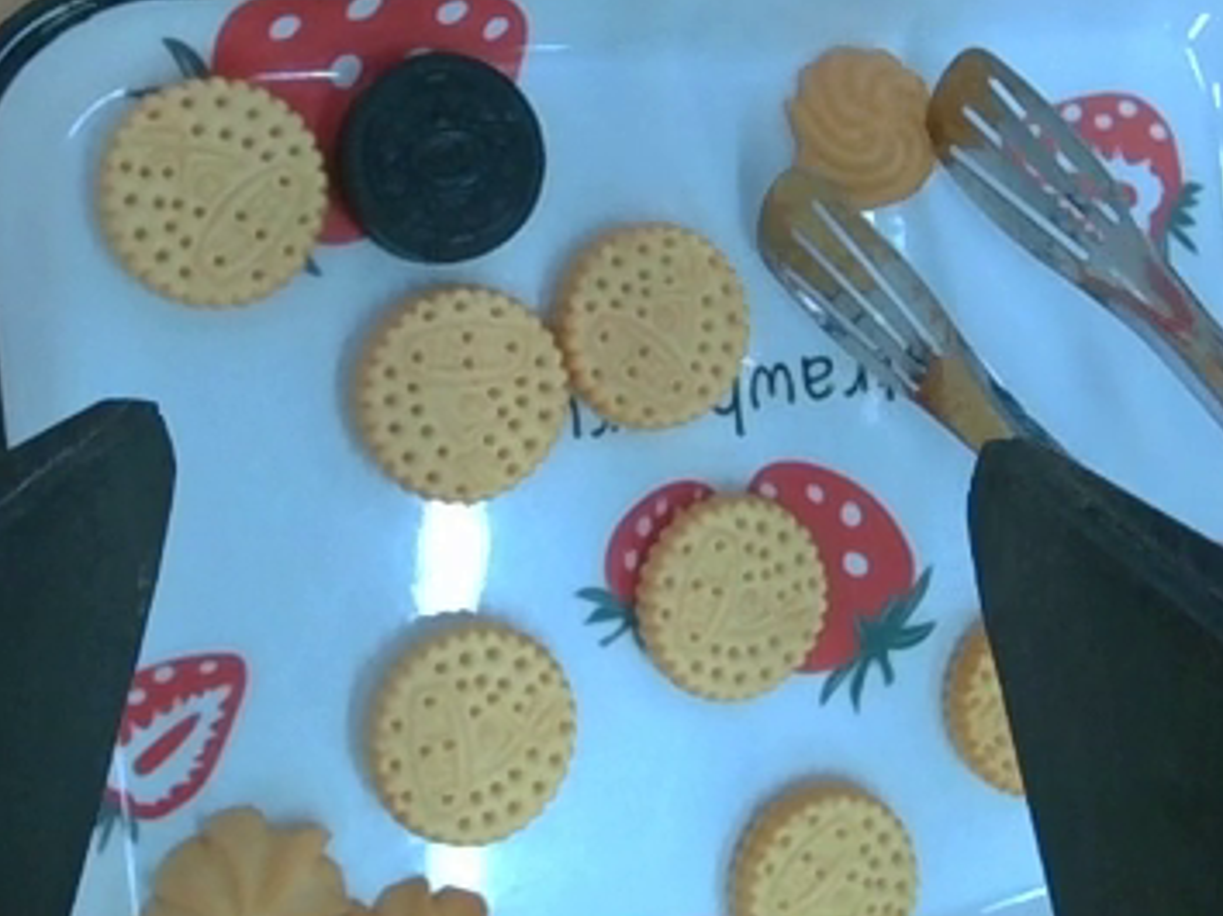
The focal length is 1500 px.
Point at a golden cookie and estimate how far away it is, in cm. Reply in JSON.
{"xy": [475, 696], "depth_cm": 32.5}
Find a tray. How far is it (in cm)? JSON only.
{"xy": [658, 39], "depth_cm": 35.7}
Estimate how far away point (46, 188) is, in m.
0.30
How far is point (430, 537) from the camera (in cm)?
33.4
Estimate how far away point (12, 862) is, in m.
0.11
